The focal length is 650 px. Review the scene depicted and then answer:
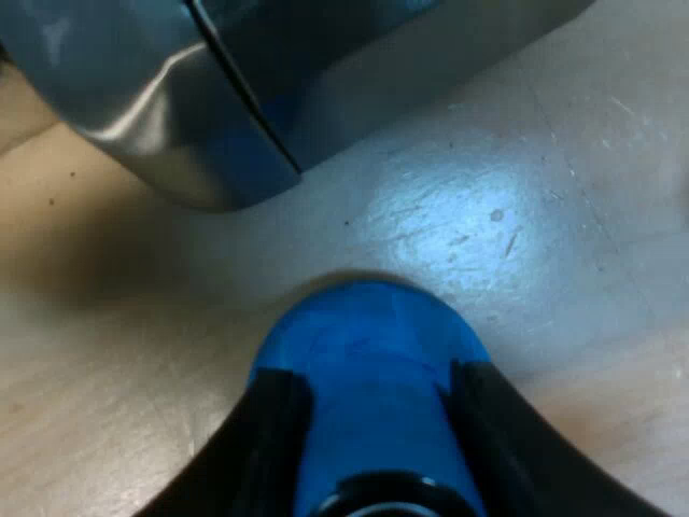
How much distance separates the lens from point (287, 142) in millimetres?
97

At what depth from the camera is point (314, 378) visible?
0.11 m

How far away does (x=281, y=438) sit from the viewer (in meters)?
0.10

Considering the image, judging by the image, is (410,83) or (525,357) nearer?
(410,83)

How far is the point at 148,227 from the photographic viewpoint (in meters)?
0.13

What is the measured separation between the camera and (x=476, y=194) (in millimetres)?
135

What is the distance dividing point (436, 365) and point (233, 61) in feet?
0.20

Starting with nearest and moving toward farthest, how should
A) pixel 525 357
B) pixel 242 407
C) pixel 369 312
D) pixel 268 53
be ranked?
pixel 268 53 < pixel 242 407 < pixel 369 312 < pixel 525 357

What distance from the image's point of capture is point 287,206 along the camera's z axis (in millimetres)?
133

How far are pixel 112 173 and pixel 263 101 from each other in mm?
60

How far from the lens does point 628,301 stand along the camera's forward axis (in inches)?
5.57

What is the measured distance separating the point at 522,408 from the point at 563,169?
5.9cm

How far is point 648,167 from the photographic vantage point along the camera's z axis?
5.40 inches

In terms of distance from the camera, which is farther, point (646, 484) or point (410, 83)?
point (646, 484)

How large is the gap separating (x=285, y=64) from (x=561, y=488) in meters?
0.06

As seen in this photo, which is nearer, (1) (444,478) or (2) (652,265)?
(1) (444,478)

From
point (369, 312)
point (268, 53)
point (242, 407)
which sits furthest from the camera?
point (369, 312)

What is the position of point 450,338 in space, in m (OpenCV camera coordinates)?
(0.018, 0.012, 0.121)

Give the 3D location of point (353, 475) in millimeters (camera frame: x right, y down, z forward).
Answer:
(0, 24, 78)

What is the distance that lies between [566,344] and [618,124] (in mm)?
47

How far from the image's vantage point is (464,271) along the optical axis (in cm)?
13.8

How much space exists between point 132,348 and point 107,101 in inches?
2.75

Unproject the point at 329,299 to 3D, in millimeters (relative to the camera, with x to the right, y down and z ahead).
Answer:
(-4, 5, 126)
